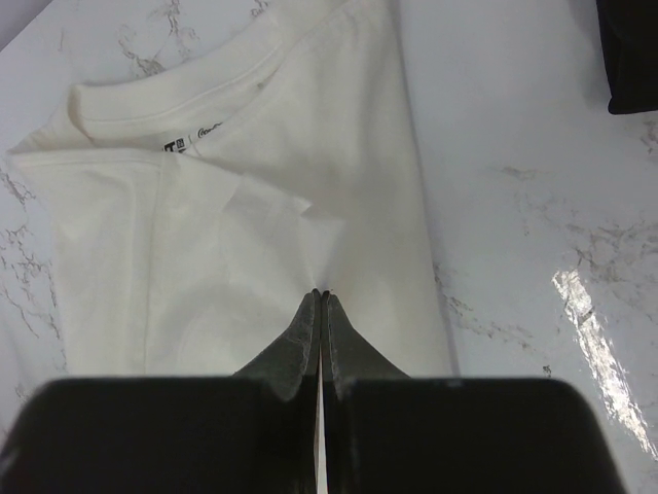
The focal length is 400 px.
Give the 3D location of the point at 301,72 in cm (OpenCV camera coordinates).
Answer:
(-1.2, -8.3, 19.0)

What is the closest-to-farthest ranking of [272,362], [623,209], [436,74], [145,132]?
[272,362], [623,209], [436,74], [145,132]

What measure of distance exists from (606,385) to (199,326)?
19.2 cm

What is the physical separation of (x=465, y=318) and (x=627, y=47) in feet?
0.389

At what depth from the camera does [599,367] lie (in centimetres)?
16.2

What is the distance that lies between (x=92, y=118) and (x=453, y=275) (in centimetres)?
23.3

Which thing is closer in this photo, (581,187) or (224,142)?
(581,187)

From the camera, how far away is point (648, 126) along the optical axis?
0.490ft

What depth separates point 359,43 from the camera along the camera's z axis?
17.8cm

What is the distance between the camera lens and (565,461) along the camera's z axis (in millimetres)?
30

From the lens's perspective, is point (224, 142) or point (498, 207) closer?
point (498, 207)

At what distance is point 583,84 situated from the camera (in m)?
0.155

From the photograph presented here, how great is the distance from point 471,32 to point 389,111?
1.81 inches

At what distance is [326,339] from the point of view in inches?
3.93

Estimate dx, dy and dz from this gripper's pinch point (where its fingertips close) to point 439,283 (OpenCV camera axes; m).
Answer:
(0.053, -0.005, 0.034)

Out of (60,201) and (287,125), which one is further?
(60,201)

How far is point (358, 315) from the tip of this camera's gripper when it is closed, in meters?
0.049

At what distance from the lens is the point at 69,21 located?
0.828ft

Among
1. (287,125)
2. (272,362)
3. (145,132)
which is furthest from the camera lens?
(145,132)

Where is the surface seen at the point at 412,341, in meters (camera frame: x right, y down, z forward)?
(0.040, 0.044, 0.189)

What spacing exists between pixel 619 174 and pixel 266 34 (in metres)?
0.172

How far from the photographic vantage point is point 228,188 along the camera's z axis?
0.685 feet

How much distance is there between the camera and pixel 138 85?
0.751ft

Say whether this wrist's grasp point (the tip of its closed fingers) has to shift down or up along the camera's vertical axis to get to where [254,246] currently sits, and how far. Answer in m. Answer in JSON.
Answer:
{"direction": "up", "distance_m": 0.021}

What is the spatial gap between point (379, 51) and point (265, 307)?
0.129 metres

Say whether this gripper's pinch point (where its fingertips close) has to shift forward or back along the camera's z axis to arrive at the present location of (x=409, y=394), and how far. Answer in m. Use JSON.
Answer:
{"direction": "back", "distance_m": 0.116}

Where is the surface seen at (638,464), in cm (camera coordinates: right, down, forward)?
(12.6, 8.7, 16.1)
